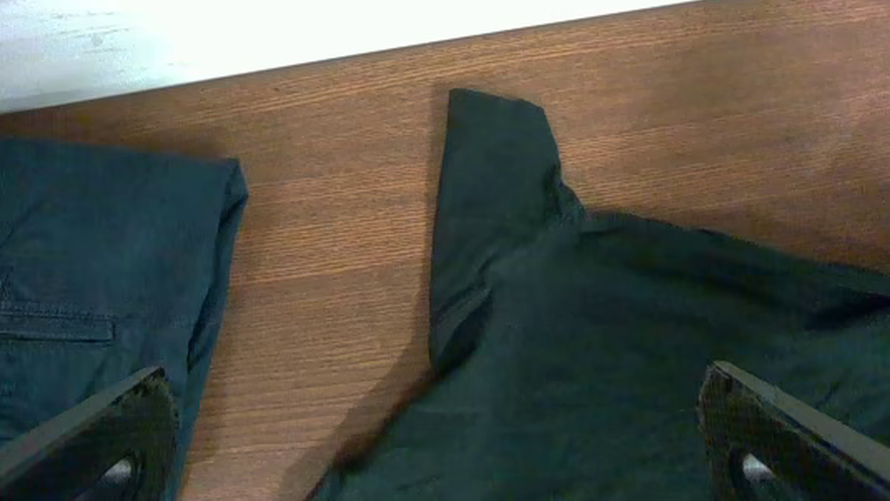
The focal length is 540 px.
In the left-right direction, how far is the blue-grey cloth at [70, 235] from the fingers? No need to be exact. Approximately 22 centimeters to the left.
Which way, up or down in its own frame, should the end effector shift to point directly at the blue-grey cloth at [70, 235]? The gripper should go down.
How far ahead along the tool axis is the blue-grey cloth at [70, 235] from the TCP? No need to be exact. About 20 centimeters.
